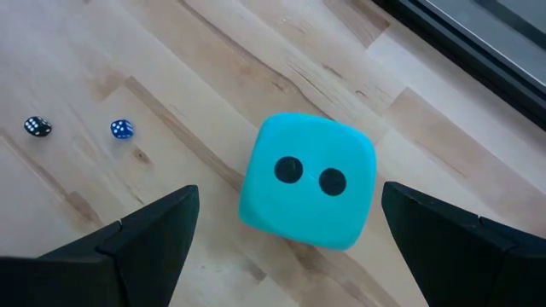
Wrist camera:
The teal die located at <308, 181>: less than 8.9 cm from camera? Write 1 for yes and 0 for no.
0
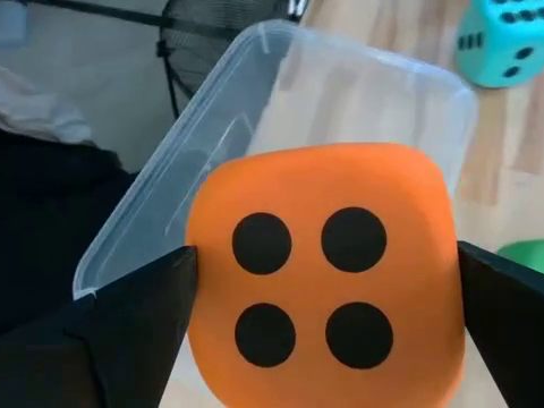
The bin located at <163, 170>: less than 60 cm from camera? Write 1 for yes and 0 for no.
1
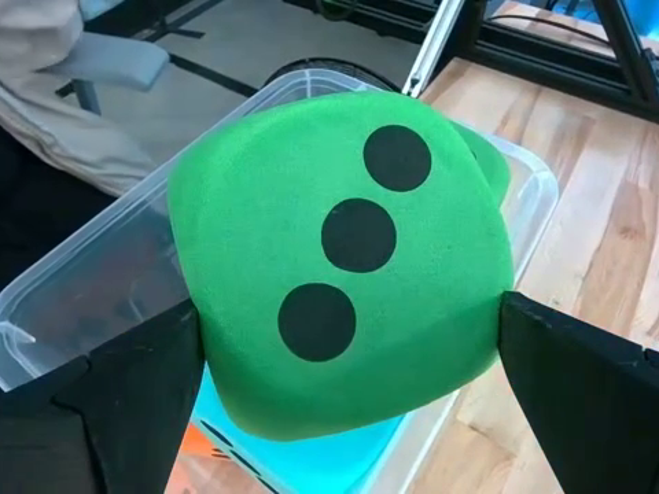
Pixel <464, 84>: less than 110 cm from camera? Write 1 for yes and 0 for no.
1
